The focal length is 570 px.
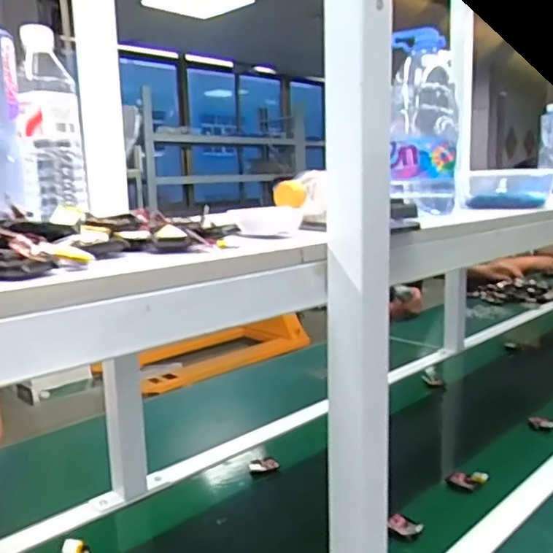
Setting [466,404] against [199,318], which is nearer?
[199,318]

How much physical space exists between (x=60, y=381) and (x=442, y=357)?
75.05 inches

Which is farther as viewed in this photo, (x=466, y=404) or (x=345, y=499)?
(x=466, y=404)

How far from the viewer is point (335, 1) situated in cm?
45.9

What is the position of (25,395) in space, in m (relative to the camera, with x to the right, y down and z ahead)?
(-1.150, 0.544, 2.621)

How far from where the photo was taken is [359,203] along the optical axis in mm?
468

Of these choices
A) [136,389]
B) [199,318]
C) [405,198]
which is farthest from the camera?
[136,389]

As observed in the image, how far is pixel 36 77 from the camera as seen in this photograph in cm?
61.9

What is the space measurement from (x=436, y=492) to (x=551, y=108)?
1.016 meters

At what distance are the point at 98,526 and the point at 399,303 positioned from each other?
108.2 cm

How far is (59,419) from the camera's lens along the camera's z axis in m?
2.615

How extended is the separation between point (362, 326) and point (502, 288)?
151.3 centimetres

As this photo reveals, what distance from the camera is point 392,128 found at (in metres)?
0.766

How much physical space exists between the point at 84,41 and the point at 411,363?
43.24 inches

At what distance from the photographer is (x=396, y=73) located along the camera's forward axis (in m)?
0.777

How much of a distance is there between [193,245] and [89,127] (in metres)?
0.407

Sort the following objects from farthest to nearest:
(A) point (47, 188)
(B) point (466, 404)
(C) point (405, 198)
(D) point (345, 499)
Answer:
1. (B) point (466, 404)
2. (C) point (405, 198)
3. (A) point (47, 188)
4. (D) point (345, 499)

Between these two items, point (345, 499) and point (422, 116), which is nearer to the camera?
point (345, 499)

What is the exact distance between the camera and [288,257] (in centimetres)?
47.0

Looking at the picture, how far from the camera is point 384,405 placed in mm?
514

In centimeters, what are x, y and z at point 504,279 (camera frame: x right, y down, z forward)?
(73.4, 0.8, 183.8)

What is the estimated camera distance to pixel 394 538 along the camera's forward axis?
2.418 ft

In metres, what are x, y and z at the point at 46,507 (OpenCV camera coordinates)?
(-0.384, 0.386, 0.954)
